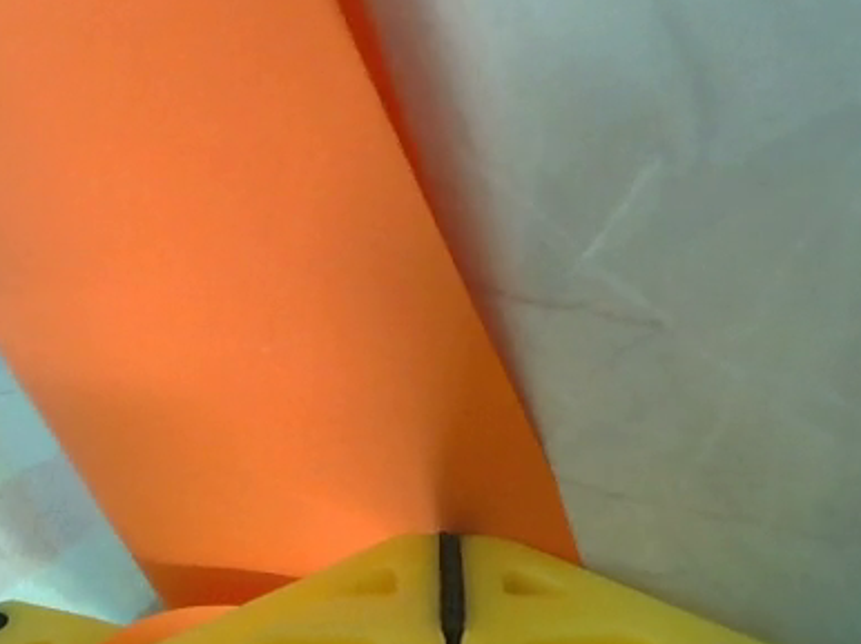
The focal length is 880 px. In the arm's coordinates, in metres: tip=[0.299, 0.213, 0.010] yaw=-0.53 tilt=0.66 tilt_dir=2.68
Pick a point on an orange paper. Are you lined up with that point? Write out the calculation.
Orange paper: at (79, 32)
Where the gripper would land, going straight down: (465, 573)
Offset right in the image ≈ -0.042 m
Offset up in the image ≈ 0.054 m
Image right, in the arm's axes = (cos(yaw), sin(yaw)) = (cos(-0.53), sin(-0.53)) = (0.863, -0.506)
Image up, in the arm's axes = (-sin(yaw), cos(yaw)) = (0.506, 0.863)
Move = offset right × image right + offset up × image up = -0.042 × (0.863, -0.506) + 0.054 × (0.506, 0.863) = (-0.009, 0.068) m
Goal = tip + move = (0.299, 0.213) + (-0.009, 0.068) = (0.290, 0.281) m
Length of the move = √((-0.009)² + 0.068²) = 0.069 m
Lined up (within 0.02 m)? 0.069 ≥ 0.02, so no
